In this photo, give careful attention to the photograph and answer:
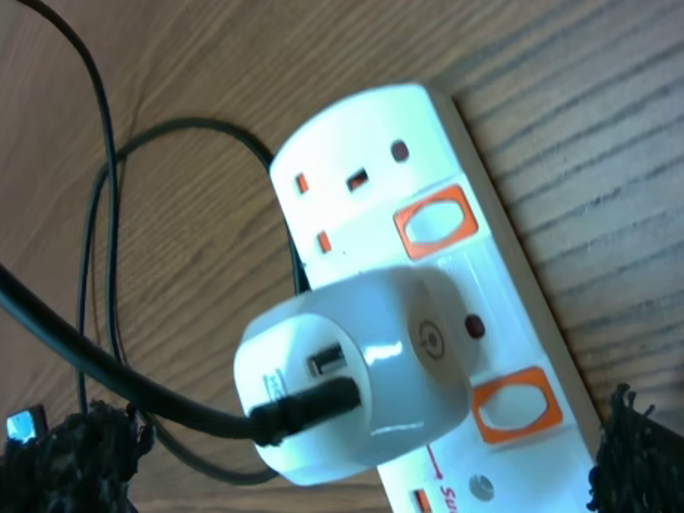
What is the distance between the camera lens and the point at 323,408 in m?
0.10

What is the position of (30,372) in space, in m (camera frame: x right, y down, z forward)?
(-0.270, 0.101, 0.434)

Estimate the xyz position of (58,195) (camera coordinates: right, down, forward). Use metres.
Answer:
(-0.208, -0.045, 0.367)

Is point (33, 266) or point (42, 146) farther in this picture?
point (33, 266)

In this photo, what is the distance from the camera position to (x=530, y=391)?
125 millimetres

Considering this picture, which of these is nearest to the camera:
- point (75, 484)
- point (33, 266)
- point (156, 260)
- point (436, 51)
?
point (75, 484)

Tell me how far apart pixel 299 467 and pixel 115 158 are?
244 millimetres

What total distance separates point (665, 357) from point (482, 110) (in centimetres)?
8.9

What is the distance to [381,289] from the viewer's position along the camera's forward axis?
117mm

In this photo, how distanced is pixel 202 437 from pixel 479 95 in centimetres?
22.6

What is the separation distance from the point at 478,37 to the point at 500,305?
0.09 metres

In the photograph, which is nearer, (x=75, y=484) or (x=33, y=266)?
(x=75, y=484)

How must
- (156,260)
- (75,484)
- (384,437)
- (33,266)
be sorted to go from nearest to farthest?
(75,484), (384,437), (156,260), (33,266)

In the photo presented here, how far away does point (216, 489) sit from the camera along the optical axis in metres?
0.26

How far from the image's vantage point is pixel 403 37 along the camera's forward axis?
167mm

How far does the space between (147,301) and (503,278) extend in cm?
23.0

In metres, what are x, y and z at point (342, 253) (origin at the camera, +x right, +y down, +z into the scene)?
(0.001, -0.001, 0.159)

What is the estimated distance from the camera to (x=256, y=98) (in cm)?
22.0

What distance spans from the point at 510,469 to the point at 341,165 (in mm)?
102

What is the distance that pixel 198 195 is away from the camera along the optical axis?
25.4cm

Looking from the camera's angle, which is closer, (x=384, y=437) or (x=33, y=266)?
(x=384, y=437)

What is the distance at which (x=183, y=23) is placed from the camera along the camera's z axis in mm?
250

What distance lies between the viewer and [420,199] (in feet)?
0.46
